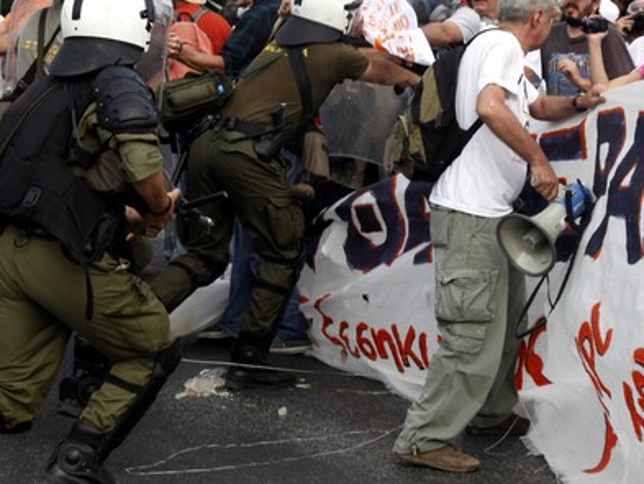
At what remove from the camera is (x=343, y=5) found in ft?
21.3

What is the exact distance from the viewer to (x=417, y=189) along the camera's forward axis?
260 inches

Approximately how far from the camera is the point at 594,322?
5323 millimetres

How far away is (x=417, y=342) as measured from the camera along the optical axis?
6469mm

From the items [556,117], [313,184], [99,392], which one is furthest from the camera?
[313,184]

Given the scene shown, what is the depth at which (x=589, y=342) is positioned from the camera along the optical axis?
211 inches

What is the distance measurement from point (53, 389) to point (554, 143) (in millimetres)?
2398

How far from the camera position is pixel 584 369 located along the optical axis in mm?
5415

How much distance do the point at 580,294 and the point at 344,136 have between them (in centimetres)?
235

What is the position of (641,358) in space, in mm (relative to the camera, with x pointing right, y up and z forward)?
(1032, -376, 4901)

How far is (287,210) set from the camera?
6.58m

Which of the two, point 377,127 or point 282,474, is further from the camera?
point 377,127

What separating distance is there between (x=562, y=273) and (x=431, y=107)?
79cm

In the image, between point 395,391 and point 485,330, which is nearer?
point 485,330

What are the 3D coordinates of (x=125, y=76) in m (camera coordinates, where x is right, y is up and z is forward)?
(-0.61, 0.52, 4.63)

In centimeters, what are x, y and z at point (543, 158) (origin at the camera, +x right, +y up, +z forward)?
(79, 30, 541)

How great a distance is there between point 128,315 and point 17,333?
375 mm

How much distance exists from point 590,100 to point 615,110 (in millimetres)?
162

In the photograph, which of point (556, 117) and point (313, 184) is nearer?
point (556, 117)

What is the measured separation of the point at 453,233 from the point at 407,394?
3.76ft

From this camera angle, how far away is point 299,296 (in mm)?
7300

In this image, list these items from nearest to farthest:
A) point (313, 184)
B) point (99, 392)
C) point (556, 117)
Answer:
point (99, 392) < point (556, 117) < point (313, 184)

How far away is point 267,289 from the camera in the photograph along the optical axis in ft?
21.9
